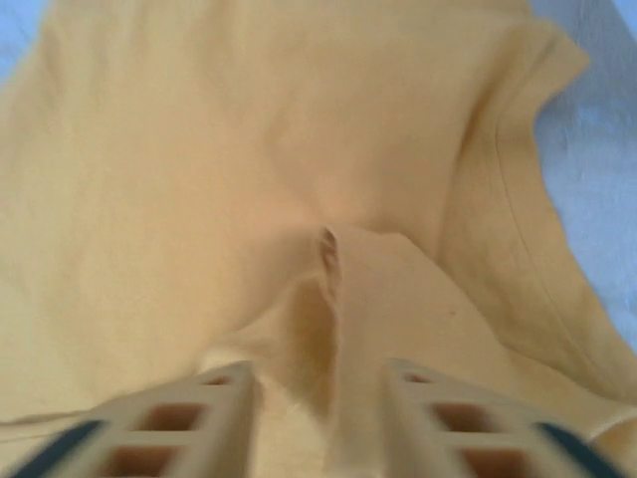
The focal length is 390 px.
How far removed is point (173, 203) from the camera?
22.5cm

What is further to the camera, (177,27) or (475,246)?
(177,27)

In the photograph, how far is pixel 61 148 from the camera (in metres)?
0.25

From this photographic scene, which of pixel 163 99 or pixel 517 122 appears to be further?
pixel 163 99

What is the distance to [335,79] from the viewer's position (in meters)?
0.20

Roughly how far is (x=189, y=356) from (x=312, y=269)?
0.294 feet

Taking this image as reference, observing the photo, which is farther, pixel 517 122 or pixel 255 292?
pixel 255 292

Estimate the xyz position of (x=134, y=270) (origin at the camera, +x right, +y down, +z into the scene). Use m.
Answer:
(-0.108, 0.020, 0.233)

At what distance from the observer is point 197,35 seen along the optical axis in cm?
21.9

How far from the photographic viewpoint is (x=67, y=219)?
0.815 feet

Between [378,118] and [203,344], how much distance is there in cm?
15.4

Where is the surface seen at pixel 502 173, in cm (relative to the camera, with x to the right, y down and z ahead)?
(8.3, -2.8, 17.4)

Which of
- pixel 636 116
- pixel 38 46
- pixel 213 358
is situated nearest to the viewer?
pixel 636 116

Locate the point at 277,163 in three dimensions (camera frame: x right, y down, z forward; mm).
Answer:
(-20, -38, 206)

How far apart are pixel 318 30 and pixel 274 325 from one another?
0.15 metres

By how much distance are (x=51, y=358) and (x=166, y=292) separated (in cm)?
10.1

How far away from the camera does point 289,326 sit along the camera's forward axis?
0.20m

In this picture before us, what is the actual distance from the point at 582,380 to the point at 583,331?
21 millimetres

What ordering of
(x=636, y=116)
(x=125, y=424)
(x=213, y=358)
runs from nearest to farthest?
(x=125, y=424), (x=636, y=116), (x=213, y=358)

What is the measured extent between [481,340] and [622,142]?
10.1 centimetres

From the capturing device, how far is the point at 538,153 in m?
0.17

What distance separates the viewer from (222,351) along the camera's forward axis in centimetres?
20.8

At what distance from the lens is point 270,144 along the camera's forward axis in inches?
8.14
